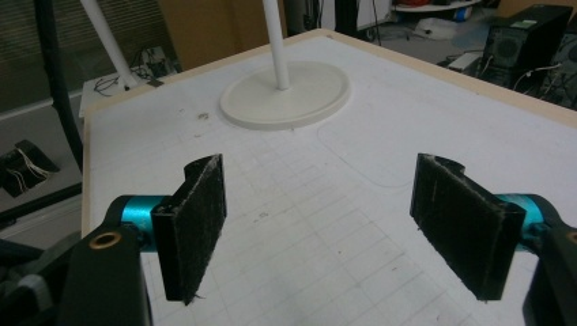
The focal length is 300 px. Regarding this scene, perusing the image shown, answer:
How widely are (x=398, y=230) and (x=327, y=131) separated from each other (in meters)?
0.17

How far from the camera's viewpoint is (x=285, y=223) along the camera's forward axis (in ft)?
0.92

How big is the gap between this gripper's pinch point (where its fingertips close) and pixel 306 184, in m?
0.20

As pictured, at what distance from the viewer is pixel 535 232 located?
0.07 metres

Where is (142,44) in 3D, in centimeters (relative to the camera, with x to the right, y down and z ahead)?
(-118.0, -95.3, 236.5)

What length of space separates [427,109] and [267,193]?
0.809 ft

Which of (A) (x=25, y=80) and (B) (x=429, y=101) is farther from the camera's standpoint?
(A) (x=25, y=80)

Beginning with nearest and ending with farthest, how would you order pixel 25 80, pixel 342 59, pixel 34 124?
1. pixel 342 59
2. pixel 34 124
3. pixel 25 80

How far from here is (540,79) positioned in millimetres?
1361

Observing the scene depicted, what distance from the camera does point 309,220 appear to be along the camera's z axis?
279mm

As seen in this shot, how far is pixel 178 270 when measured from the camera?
0.07 meters

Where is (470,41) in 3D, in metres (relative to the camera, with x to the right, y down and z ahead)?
(1.322, -0.883, 2.139)

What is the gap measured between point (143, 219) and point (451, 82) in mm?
482

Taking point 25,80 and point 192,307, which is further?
point 25,80

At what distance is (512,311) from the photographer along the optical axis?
0.20m

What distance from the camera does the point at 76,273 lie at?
5.1cm

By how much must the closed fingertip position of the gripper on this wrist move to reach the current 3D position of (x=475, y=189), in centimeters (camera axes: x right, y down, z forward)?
(3.9, 0.0, -3.7)

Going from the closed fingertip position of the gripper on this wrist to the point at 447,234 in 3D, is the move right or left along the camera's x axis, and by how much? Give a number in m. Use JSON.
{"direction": "right", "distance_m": 0.037}

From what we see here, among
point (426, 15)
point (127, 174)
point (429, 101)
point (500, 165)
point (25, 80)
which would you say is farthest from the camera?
point (426, 15)

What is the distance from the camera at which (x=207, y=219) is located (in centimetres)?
8.5

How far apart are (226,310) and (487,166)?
28.3 centimetres

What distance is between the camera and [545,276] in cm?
6.2

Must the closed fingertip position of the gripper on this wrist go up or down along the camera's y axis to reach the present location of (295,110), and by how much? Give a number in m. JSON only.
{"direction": "up", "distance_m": 0.079}

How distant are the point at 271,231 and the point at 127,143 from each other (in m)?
0.29

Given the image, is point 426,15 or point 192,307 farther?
point 426,15

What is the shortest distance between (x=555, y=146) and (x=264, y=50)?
0.55m

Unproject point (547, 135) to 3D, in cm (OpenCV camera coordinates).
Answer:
(28.5, -3.0, 32.4)
